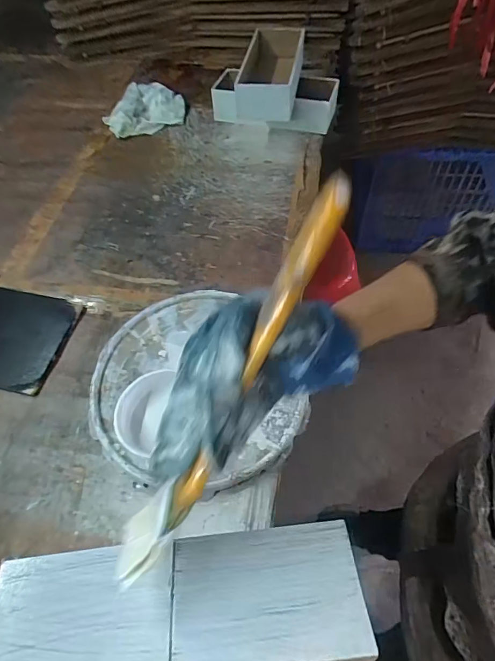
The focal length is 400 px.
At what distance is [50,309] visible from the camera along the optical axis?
0.649 m

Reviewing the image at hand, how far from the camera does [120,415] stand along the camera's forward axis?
1.582 ft

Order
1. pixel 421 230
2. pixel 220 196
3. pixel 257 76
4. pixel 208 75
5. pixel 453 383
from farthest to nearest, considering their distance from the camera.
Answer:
1. pixel 421 230
2. pixel 453 383
3. pixel 208 75
4. pixel 257 76
5. pixel 220 196

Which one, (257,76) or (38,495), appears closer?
(38,495)

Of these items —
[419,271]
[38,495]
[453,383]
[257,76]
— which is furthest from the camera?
[453,383]

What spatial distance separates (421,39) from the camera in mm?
1078

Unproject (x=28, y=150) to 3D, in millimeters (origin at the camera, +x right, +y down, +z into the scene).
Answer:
(-489, -402, 904)

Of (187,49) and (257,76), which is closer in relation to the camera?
(257,76)

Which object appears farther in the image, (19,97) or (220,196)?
(19,97)

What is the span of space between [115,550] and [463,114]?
1471mm

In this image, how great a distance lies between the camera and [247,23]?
3.745 feet

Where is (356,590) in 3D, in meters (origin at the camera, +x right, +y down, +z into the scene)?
(0.058, 0.139, 0.216)

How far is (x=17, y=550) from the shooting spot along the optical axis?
0.464 metres

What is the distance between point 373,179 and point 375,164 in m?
0.061

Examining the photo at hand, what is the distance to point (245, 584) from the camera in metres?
0.223

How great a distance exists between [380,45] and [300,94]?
40.9 centimetres

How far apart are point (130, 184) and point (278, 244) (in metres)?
0.348

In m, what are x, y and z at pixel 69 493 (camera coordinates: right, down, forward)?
(-0.220, 0.200, 0.500)

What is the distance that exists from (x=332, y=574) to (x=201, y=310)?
45.0cm

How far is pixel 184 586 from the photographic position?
22.4 cm

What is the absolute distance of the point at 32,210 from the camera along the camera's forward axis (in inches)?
31.73

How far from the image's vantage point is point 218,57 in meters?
1.185
